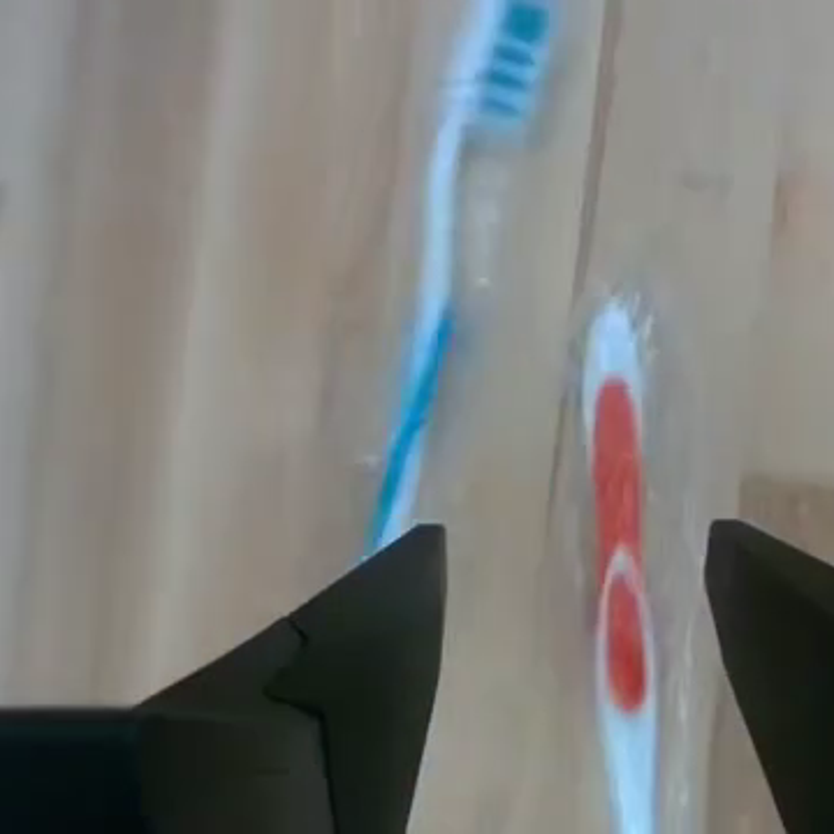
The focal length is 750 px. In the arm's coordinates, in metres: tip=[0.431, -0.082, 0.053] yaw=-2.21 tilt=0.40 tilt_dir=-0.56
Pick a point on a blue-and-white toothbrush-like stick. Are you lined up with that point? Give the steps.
Blue-and-white toothbrush-like stick: pixel (494, 89)
Going straight down, the gripper lands at: (572, 522)
Offset right in the picture: about -0.018 m
Offset up in the picture: about 0.099 m
Picture right, in the arm's axes = (cos(yaw), sin(yaw)) = (cos(-2.21), sin(-2.21)) = (-0.597, -0.803)
Picture up, in the arm's axes = (-sin(yaw), cos(yaw)) = (0.803, -0.597)
Move = offset right * picture right + offset up * picture up = -0.018 * (-0.597, -0.803) + 0.099 * (0.803, -0.597) = (0.090, -0.045) m
Target = tip + move = (0.431, -0.082) + (0.090, -0.045) = (0.521, -0.127) m
Length of the move = sqrt(0.090^2 + (-0.045)^2) = 0.101 m
Lined up (within 0.02 m)? 0.101 >= 0.02, so no
